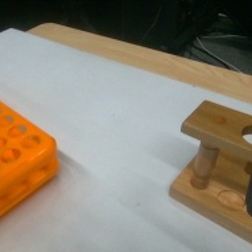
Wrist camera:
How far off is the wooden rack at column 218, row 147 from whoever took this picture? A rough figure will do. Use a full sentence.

The range from the camera to the wooden rack at column 218, row 147 is 205 millimetres.

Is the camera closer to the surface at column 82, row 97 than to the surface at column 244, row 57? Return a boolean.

true

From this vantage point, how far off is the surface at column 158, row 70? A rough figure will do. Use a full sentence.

The distance between the lens and the surface at column 158, row 70 is 476 millimetres.

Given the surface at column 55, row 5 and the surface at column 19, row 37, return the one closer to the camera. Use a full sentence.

Looking at the surface at column 55, row 5 and the surface at column 19, row 37, what sits nearer the lens is the surface at column 19, row 37.

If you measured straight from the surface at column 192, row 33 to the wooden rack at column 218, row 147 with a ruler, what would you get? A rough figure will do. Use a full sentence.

The surface at column 192, row 33 and the wooden rack at column 218, row 147 sit about 1770 millimetres from each other.

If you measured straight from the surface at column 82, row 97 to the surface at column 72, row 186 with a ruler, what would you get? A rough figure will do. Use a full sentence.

The surface at column 82, row 97 and the surface at column 72, row 186 sit about 149 millimetres from each other.

